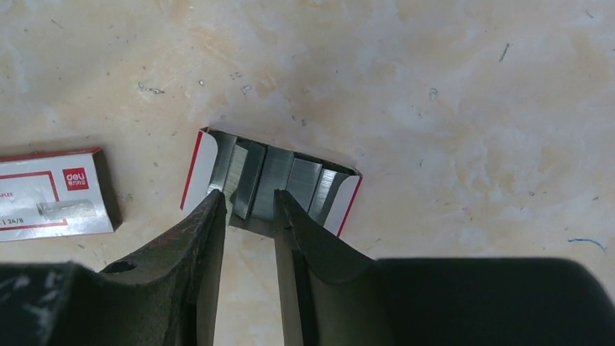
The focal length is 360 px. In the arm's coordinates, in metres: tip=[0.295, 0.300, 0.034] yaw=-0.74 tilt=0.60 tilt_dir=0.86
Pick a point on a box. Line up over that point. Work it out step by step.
Box: pixel (35, 195)
Where the gripper would land: (251, 185)
Error right in the image: about -0.096 m
Error up in the image: about -0.005 m
Image right, in the arm's axes = (cos(yaw), sin(yaw)) = (cos(-0.74), sin(-0.74)) = (0.738, -0.674)
Image up, in the arm's axes = (-sin(yaw), cos(yaw)) = (0.674, 0.738)
Move = error right * image right + error up * image up = -0.096 * (0.738, -0.674) + (-0.005) * (0.674, 0.738) = (-0.074, 0.061) m
Goal = tip + move = (0.295, 0.300) + (-0.074, 0.061) = (0.221, 0.361) m
Length of the move = sqrt((-0.074)^2 + 0.061^2) = 0.096 m
Lined up already (within 0.02 m)? 0.096 >= 0.02, so no
